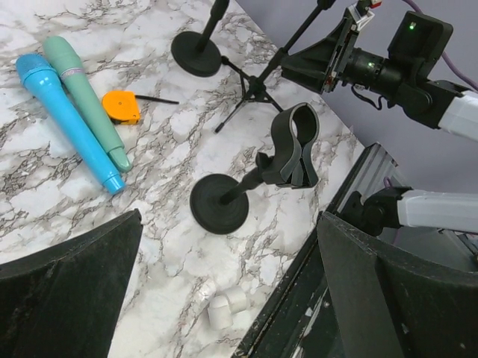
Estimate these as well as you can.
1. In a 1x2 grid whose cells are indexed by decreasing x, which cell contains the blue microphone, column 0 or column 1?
column 1
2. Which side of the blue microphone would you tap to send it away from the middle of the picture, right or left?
right
